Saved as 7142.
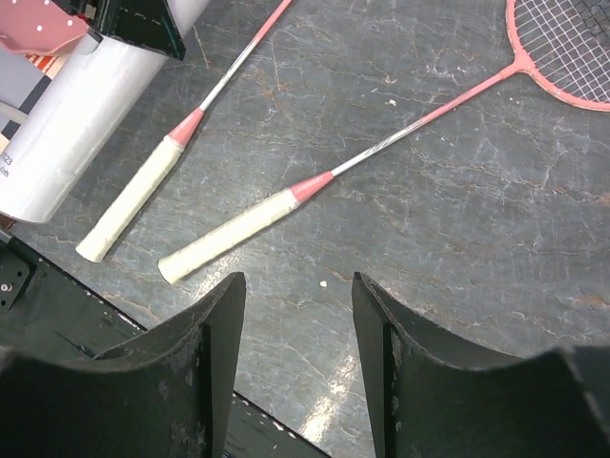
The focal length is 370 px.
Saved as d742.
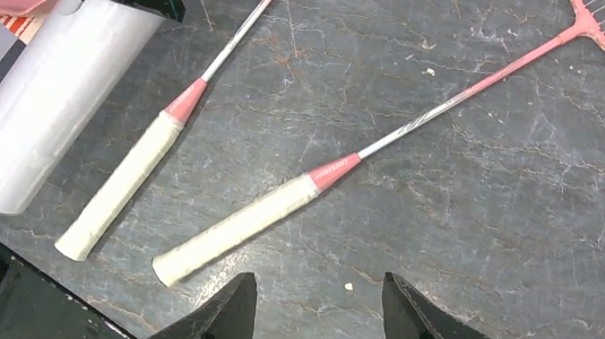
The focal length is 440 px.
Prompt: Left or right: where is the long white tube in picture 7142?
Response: Left

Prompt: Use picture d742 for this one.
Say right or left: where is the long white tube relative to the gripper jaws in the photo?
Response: Left

